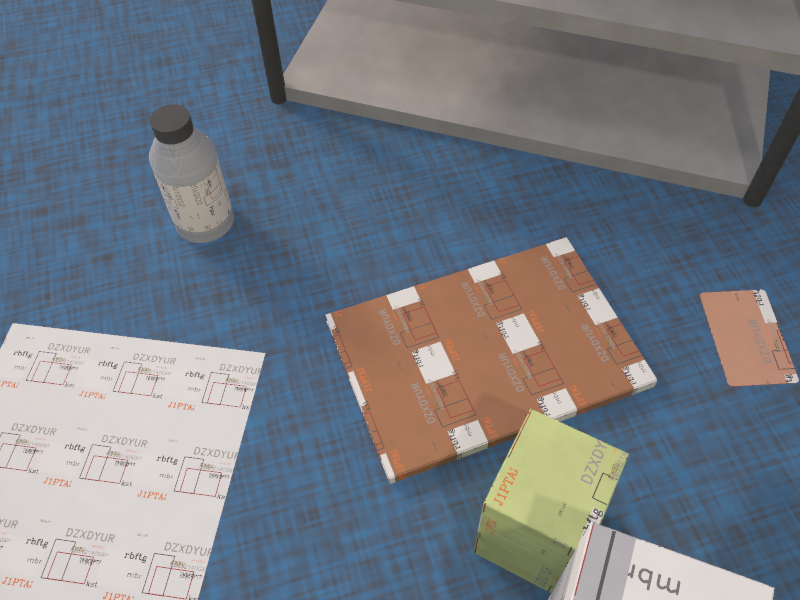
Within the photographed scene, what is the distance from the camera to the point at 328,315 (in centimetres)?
63.3

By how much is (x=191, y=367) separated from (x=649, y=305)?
1.208 ft

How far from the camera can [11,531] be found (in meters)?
0.550

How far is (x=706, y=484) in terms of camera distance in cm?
56.1

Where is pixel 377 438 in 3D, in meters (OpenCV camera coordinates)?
(-0.016, 0.100, 0.573)

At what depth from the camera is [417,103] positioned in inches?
29.84

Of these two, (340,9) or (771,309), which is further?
(340,9)

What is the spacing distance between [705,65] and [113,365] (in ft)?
2.017

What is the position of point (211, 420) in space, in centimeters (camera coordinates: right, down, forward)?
(-14.1, 9.0, 59.4)

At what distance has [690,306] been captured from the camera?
2.114 feet

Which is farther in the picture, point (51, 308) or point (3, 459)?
point (51, 308)

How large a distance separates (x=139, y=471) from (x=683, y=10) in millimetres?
534

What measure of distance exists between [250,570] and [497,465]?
18.5 centimetres

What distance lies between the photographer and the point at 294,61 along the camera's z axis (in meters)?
0.795

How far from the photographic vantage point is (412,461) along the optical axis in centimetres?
56.3

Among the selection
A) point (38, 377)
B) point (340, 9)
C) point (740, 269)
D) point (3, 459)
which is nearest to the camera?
point (3, 459)

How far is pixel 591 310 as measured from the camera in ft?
2.071
